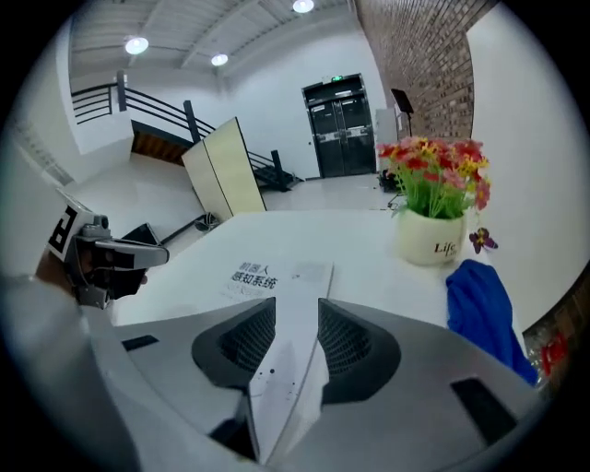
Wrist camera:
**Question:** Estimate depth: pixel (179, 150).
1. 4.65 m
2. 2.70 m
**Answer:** 2. 2.70 m

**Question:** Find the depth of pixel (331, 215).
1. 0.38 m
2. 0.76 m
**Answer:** 1. 0.38 m

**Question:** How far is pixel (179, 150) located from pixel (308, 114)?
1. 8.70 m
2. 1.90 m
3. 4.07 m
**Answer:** 3. 4.07 m

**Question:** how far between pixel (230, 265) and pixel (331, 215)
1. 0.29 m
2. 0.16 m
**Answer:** 1. 0.29 m

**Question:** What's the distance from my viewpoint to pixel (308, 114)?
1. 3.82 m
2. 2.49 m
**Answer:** 1. 3.82 m

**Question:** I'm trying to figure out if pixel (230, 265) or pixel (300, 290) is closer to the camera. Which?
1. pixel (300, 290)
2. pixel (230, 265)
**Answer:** 1. pixel (300, 290)

